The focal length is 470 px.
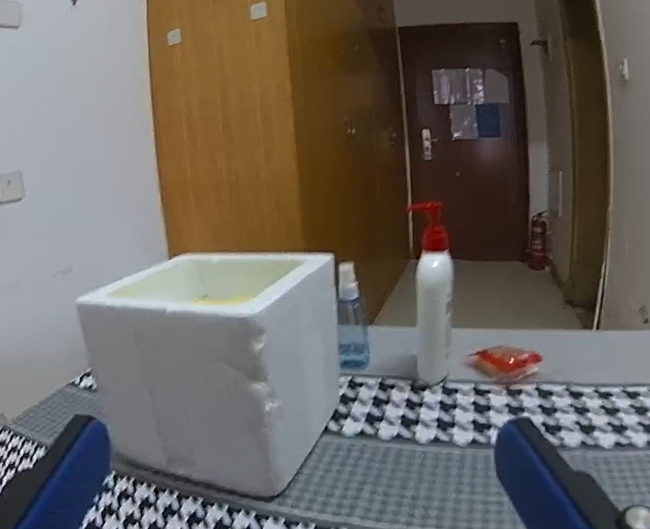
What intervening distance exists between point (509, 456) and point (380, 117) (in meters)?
2.985

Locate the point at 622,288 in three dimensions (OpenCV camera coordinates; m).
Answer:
(1.280, 0.090, 1.718)

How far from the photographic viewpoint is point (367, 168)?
2.576 m

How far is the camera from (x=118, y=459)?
391 mm

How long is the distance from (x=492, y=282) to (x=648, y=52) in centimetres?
226.9

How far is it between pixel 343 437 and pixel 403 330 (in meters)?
0.269

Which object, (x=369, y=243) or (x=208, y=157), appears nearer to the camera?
(x=208, y=157)

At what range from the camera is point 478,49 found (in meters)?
3.476

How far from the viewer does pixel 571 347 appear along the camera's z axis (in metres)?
0.558

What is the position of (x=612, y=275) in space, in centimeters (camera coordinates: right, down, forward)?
(131.4, 3.8, 184.3)

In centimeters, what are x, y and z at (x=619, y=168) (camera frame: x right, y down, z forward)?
(128.0, -42.8, 171.4)

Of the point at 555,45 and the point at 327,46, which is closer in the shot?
the point at 327,46

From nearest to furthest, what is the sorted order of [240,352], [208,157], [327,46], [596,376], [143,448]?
[240,352]
[143,448]
[596,376]
[208,157]
[327,46]

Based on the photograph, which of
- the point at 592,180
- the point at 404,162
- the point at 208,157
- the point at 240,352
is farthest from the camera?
the point at 404,162

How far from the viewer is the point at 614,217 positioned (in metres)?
1.820

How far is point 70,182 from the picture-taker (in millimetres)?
1320

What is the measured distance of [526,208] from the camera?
3.678 meters

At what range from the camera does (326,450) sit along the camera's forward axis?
0.406 meters

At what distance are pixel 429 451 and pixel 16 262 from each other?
4.040 feet

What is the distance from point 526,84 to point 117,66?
3.201 m

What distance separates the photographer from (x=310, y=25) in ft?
5.523

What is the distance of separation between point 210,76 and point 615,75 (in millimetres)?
1676

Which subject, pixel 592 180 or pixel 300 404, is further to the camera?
pixel 592 180
